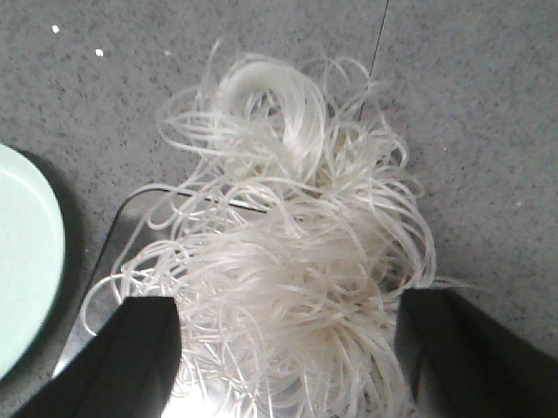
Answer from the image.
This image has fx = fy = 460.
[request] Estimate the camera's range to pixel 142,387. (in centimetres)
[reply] approx. 8 centimetres
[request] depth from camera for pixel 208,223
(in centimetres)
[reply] approx. 27 centimetres
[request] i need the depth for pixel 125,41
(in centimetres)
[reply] approx. 36 centimetres
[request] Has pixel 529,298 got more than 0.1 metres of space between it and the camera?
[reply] yes
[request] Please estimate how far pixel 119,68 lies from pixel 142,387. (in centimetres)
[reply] approx. 32 centimetres
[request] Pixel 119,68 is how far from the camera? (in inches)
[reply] approx. 14 inches
